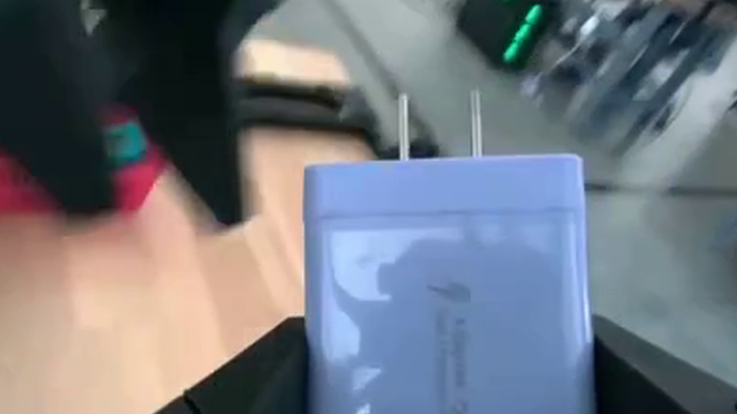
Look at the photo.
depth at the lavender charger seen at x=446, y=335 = 9.3cm
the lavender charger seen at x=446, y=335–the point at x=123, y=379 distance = 36.6cm
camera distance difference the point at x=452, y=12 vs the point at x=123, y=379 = 360.5cm
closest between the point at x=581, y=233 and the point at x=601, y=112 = the point at x=581, y=233
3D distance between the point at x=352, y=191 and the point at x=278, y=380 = 3.3cm
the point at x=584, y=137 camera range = 340.7cm
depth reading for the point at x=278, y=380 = 8.0cm
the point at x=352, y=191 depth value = 9.9cm
